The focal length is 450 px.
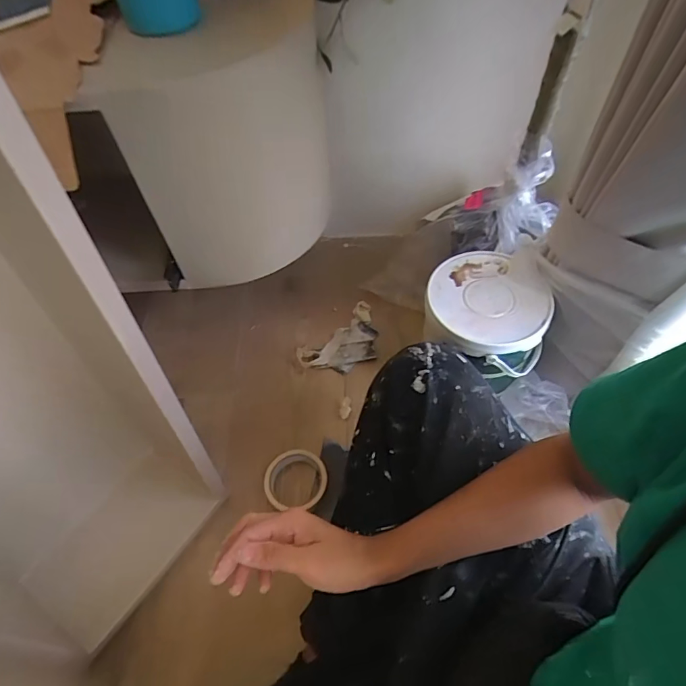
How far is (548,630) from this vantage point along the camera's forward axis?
0.429 metres

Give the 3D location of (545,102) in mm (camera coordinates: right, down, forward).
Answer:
(276, -326, 613)

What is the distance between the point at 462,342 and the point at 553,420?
22.4cm

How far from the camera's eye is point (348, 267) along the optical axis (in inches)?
41.27

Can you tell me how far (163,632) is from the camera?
0.602 metres

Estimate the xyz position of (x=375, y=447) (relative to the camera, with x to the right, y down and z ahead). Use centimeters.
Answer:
(4.0, 13.0, 55.7)

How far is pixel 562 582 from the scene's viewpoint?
18.40 inches

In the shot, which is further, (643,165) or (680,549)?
(643,165)

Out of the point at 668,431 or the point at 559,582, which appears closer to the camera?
the point at 668,431

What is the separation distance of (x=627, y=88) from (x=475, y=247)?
365 millimetres

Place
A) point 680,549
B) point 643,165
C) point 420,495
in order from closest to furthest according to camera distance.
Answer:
point 680,549 < point 643,165 < point 420,495

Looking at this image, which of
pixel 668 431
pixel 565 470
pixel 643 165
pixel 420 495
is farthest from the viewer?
pixel 420 495

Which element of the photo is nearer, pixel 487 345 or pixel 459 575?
pixel 459 575

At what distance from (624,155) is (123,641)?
0.815 meters

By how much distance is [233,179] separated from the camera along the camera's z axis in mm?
771

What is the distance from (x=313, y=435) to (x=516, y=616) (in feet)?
1.501

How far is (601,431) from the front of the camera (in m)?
0.373

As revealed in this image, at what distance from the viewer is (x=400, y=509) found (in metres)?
0.518

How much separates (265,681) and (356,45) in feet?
2.946

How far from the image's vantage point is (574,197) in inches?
20.50

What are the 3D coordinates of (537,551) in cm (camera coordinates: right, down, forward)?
(20.9, 22.4, 48.3)

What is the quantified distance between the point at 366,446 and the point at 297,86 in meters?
0.505

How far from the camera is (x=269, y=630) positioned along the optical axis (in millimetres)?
602
